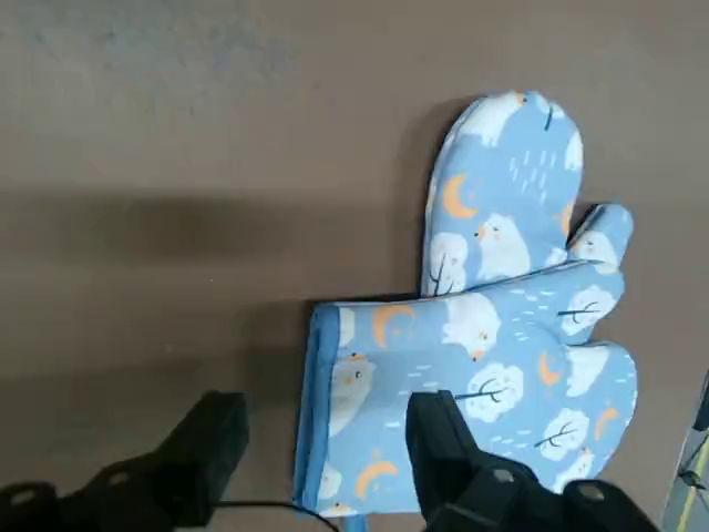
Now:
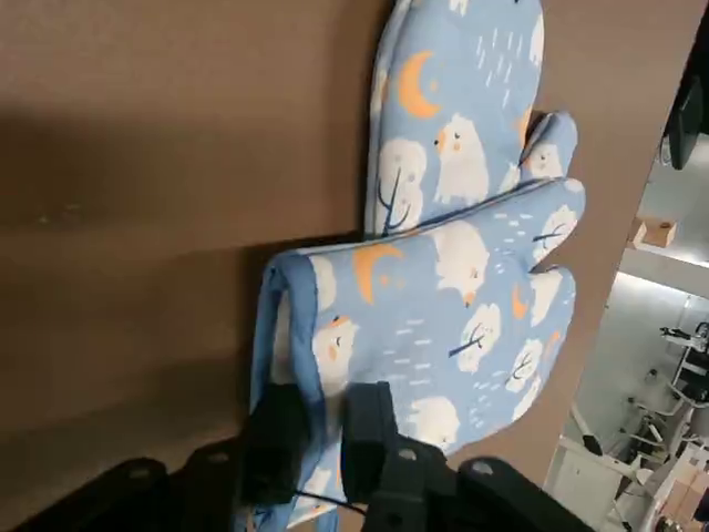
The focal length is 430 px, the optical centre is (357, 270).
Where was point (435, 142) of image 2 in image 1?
[475, 234]
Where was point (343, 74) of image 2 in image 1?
[407, 188]
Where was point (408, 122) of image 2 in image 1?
[451, 221]
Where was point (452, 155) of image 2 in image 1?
[492, 243]
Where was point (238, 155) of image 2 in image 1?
[329, 243]
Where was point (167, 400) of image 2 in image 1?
[269, 404]
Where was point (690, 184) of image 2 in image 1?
out of view
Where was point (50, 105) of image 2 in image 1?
[226, 217]
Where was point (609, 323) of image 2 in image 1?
out of view
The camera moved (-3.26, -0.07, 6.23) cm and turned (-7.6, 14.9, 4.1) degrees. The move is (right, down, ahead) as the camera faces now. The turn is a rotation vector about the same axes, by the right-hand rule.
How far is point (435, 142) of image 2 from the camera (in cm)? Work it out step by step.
In image 1: (475, 234)
Lens distortion: small
Corrected for the turn = (475, 234) rotated by (7.6, -14.9, -4.1) degrees = (357, 173)
Shift in x = 357 - 435 = -78 px
Pixels from centre = 357 - 357 = 0 px
Depth = (focal length * move right - pixels from centre * move ahead) / shift = (430 * (-3.26) - 0 * 6.23) / (-78) = (-1401.8 - 0) / (-78) = -1401.8 / (-78) = 18.0 cm
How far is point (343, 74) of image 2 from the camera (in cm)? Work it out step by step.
In image 1: (407, 188)
Lens distortion: small
Corrected for the turn = (407, 188) rotated by (7.6, -14.9, -4.1) degrees = (286, 127)
Shift in x = 286 - 343 = -57 px
Pixels from centre = 286 - 357 = -71 px
Depth = (focal length * move right - pixels from centre * move ahead) / shift = (430 * (-3.26) - (-71) * 6.23) / (-57) = (-1401.8 - (-442.33)) / (-57) = -959.47 / (-57) = 16.8 cm
